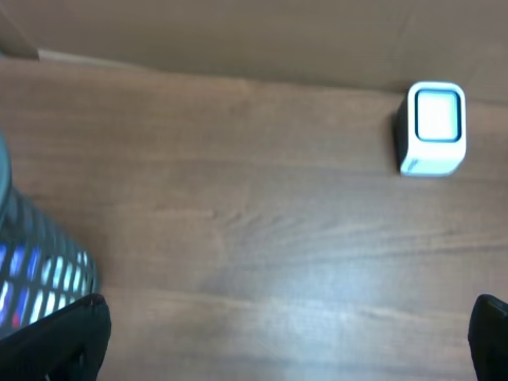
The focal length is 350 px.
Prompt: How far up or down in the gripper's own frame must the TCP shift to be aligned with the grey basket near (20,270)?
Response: 102 mm down

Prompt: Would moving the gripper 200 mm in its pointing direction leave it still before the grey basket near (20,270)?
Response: no

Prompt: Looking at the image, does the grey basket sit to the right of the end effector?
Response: no

